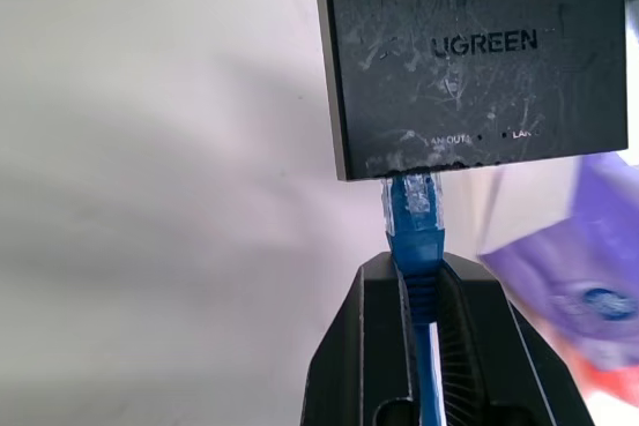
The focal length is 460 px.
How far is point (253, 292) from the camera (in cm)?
14.1
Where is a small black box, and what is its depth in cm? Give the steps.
Location: (463, 66)
Edges: (327, 71), (625, 68)
Span in the image = √((625 - 327)² + (71 - 68)²) = 298 px
Physical span ≈ 5.1 cm
Distance from the camera = focal length · physical span / span in the image = 460 · 5.1 / 298 = 7.9 cm
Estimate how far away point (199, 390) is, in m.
0.119
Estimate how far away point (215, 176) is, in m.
0.144
